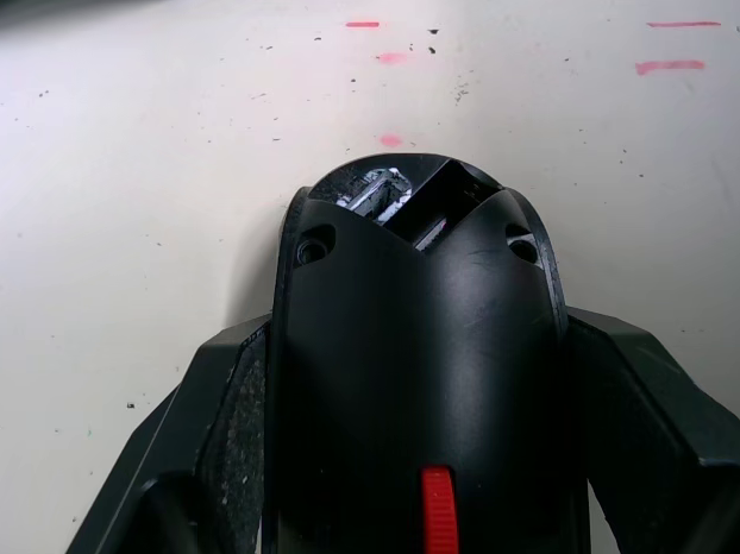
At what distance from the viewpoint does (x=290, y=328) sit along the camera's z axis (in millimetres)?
85

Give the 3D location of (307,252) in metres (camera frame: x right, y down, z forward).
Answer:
(-0.013, -0.005, 0.095)

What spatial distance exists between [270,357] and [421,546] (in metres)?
0.039

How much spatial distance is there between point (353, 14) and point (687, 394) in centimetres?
15.3

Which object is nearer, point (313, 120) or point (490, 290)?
point (490, 290)

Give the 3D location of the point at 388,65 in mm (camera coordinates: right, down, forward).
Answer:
(6, -68, 149)

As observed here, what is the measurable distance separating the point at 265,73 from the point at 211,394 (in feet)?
0.393

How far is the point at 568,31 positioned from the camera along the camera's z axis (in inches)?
5.93

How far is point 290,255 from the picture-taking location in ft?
0.305

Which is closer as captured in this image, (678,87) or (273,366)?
(273,366)

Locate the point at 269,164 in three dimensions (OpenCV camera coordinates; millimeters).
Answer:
(-29, -32, 133)

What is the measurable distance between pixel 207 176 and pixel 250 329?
6.6 cm

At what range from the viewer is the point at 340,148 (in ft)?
0.442

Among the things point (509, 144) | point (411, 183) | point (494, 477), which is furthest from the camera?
point (509, 144)

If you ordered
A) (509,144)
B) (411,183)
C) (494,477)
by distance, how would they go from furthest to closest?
(509,144), (411,183), (494,477)

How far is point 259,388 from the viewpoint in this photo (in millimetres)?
79

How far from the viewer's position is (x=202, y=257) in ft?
0.395

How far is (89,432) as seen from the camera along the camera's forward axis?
10.1cm

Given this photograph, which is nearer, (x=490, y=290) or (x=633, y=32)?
(x=490, y=290)

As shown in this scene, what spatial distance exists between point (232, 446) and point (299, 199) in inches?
2.22

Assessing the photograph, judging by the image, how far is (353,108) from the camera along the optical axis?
141 millimetres

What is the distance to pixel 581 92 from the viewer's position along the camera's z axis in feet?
0.456

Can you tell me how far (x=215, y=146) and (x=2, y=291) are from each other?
0.068 m
